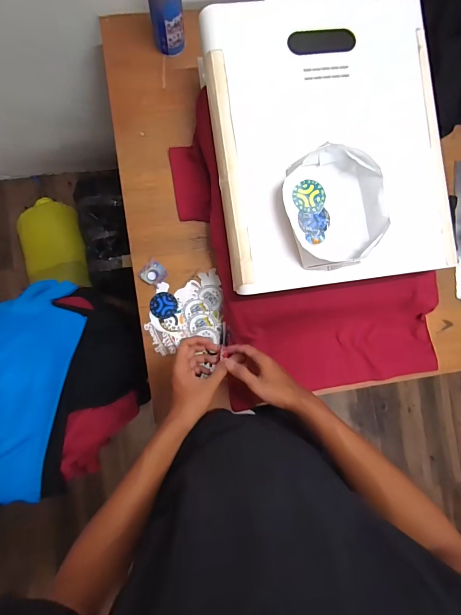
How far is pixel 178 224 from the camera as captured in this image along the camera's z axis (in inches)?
28.19

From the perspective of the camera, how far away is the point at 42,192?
4.911ft

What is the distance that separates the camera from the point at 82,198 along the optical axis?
1.270 m

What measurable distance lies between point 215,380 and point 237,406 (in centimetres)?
20.2

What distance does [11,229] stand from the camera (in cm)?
145.5

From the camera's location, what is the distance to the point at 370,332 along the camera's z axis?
73.0cm

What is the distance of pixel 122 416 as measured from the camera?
0.906m

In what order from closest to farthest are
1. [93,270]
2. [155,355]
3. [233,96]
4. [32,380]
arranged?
[233,96], [155,355], [32,380], [93,270]

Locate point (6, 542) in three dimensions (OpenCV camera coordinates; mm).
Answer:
(-929, 973, 1382)

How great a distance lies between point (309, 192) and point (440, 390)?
1439mm

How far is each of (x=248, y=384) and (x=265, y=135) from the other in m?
0.423

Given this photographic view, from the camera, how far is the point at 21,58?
1.745m

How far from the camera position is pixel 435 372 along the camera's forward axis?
745mm

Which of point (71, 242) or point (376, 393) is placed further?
point (376, 393)

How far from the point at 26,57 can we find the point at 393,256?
2.171 m

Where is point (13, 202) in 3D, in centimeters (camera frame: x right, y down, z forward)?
(-96.7, -46.7, 147.4)

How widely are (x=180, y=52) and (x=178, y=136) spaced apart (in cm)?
19.7

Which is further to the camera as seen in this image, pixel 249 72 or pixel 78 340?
pixel 78 340

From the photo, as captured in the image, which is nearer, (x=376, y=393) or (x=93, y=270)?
(x=93, y=270)

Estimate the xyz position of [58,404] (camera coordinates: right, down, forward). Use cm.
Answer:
(-41.5, 23.4, 80.1)

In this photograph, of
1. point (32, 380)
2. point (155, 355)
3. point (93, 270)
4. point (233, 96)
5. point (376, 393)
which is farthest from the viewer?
point (376, 393)

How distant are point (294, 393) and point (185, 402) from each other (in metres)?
0.171

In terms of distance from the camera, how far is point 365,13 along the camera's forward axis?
581 millimetres
